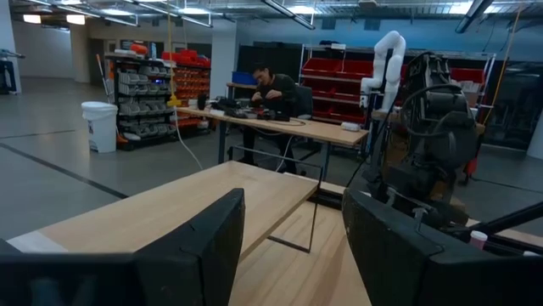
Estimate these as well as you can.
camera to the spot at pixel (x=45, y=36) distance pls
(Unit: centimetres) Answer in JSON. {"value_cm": 494}
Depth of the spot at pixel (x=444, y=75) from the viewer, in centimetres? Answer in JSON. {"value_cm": 56}
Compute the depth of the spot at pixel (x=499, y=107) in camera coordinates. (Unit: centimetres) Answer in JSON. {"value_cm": 444}
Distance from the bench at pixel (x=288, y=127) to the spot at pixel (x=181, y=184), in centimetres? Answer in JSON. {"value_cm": 204}
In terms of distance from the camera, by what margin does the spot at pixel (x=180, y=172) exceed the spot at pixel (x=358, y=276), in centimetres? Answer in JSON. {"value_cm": 266}
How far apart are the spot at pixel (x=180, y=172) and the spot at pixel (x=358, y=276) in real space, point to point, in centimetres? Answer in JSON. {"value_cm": 293}
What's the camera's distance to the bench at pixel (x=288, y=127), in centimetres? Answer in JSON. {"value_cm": 245}
